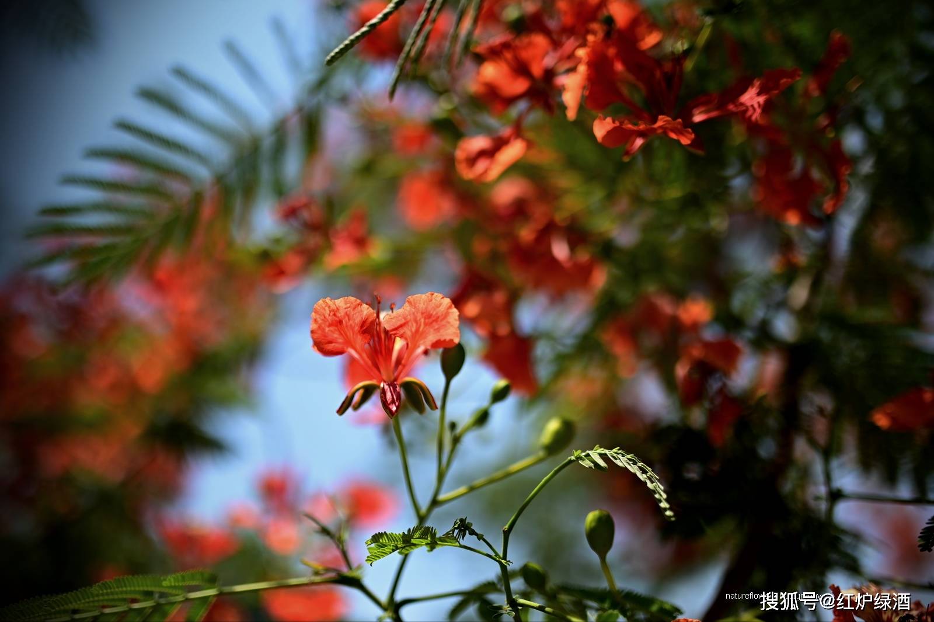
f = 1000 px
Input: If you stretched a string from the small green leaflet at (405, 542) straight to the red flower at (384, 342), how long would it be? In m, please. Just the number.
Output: 0.095
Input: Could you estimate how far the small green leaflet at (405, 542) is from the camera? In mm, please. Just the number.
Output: 402
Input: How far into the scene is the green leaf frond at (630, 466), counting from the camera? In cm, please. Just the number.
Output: 37.1
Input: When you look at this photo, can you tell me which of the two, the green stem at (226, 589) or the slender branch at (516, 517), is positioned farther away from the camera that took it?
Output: green stem
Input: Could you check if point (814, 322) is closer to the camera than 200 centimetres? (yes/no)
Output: Yes
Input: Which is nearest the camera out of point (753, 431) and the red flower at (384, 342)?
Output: red flower at (384, 342)
